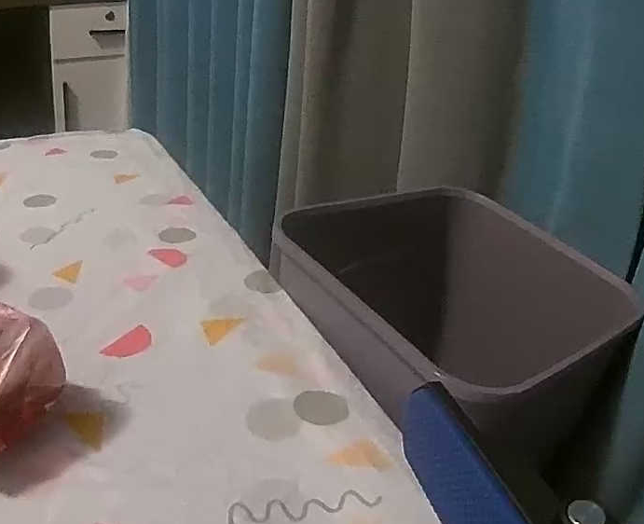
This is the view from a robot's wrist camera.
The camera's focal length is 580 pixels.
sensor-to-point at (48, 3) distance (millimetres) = 1236
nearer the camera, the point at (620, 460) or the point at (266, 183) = point at (620, 460)
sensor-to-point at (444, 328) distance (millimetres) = 573
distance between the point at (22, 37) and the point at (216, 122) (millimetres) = 843
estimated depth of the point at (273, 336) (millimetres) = 360
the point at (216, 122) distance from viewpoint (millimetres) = 888
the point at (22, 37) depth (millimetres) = 1313
